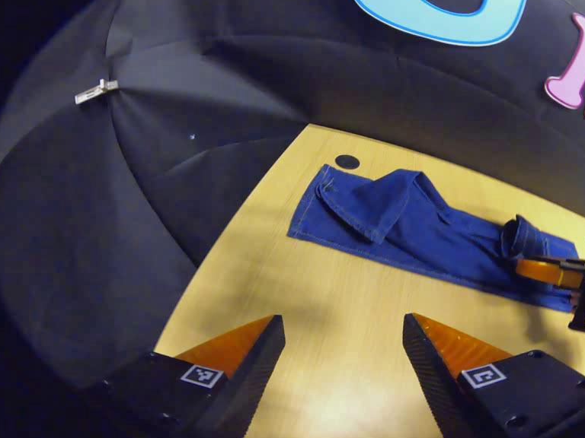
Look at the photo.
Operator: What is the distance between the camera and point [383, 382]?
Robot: 224 millimeters.
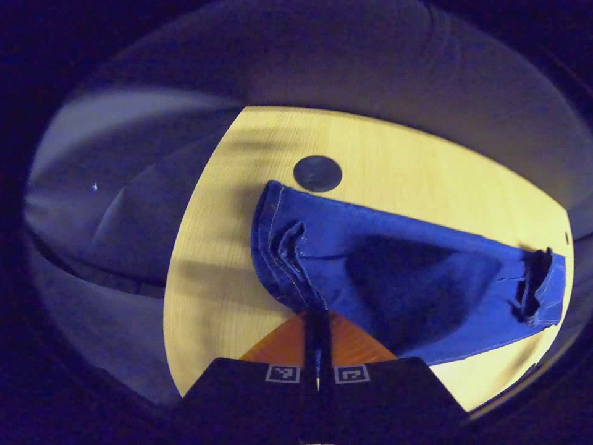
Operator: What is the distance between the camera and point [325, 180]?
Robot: 203 millimeters.
